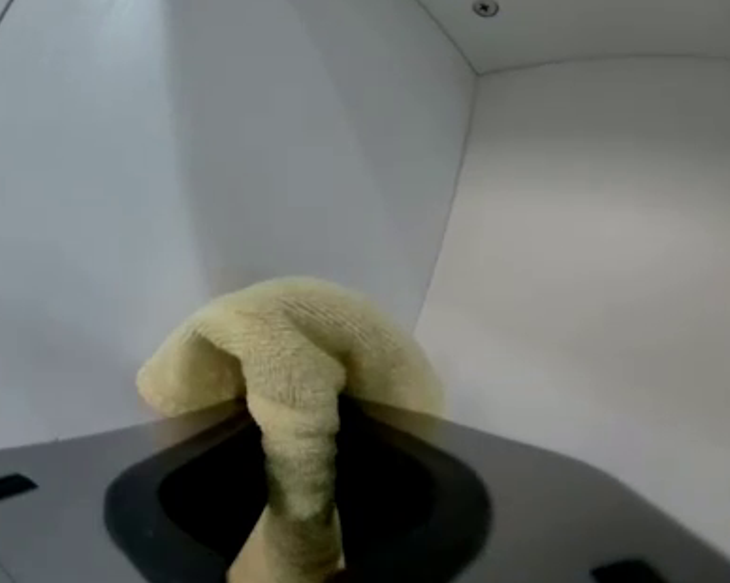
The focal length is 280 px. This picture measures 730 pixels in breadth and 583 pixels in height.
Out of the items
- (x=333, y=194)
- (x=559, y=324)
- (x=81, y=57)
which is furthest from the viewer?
(x=559, y=324)

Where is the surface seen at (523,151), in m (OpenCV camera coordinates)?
(0.101, -0.083, 0.159)

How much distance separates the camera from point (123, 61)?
0.050 m

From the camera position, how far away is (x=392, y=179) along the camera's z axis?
141 mm

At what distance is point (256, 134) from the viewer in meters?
0.088

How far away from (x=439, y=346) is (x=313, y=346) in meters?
0.122

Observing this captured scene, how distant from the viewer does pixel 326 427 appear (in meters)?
0.080

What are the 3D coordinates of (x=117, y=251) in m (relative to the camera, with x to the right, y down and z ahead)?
(-0.077, -0.011, 0.068)

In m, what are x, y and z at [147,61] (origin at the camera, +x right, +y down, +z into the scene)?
(-0.065, -0.072, 0.055)

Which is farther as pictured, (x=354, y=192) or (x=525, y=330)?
(x=525, y=330)

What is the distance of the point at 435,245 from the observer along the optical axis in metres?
0.183

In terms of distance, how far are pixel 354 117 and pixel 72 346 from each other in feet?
0.476

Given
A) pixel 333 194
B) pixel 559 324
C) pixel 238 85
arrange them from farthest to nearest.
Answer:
pixel 559 324 → pixel 333 194 → pixel 238 85

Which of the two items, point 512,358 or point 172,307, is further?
point 512,358

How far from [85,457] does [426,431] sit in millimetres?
83

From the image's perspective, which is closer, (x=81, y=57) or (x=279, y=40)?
(x=81, y=57)

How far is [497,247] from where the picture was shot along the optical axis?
0.168m

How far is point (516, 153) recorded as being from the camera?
0.162 meters

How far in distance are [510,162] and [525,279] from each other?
73 mm

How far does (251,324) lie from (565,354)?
0.491 feet

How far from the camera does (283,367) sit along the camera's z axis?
7.6 cm

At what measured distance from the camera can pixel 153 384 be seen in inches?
3.39

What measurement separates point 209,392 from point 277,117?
0.106 m
